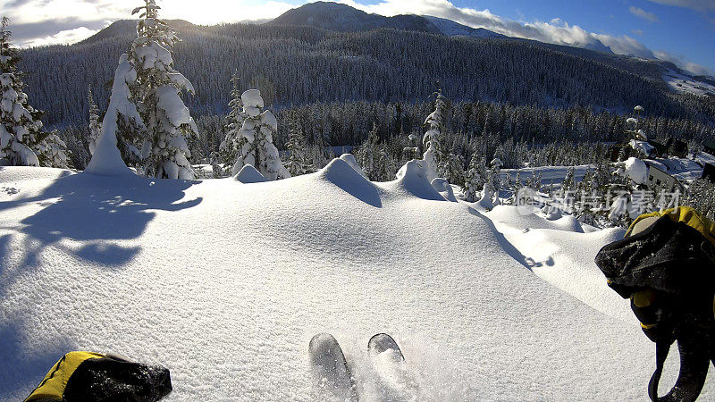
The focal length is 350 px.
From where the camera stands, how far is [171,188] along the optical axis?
854 centimetres

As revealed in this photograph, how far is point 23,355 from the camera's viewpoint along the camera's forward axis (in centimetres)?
264

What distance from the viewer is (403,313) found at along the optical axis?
13.4 feet

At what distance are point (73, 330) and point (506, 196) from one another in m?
63.5

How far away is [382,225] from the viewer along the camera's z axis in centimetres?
620

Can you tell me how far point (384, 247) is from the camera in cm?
558

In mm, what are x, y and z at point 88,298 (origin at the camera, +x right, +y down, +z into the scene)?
(-2504, 912, 3236)

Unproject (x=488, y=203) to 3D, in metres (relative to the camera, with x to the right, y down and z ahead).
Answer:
(7.44, 0.13, 19.72)

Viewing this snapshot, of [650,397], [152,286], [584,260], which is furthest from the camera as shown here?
[584,260]

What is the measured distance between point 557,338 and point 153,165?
1636cm

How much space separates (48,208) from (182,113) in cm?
919

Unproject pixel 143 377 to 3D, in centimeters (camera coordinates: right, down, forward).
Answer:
(-138, 113, 223)

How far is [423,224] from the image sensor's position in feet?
21.4

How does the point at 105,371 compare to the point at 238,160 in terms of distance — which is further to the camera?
the point at 238,160

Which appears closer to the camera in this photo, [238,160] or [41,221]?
[41,221]

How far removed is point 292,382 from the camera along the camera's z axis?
9.56ft

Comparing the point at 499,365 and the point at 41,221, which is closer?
the point at 499,365

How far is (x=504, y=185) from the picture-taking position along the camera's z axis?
6412 centimetres

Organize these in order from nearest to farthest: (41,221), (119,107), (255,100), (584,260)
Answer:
1. (41,221)
2. (584,260)
3. (119,107)
4. (255,100)

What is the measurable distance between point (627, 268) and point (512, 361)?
4.98 feet

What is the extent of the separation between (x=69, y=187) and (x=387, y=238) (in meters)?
7.41

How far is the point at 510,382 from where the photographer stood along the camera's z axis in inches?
127

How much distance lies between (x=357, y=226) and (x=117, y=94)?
1202cm
